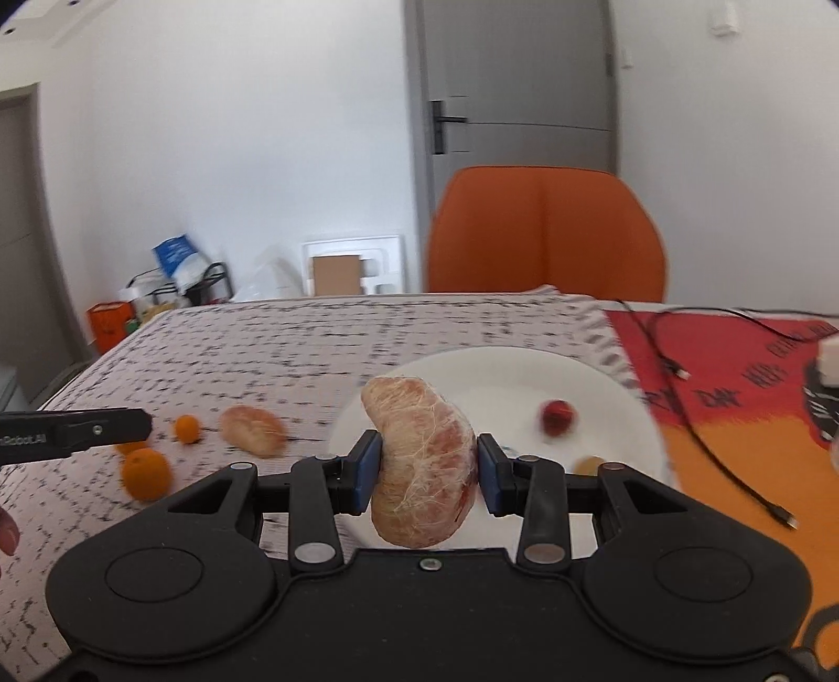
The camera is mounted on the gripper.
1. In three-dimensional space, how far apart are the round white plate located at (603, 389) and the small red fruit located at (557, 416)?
4.0 cm
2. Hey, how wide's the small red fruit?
2.7 cm
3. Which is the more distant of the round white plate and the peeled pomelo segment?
the round white plate
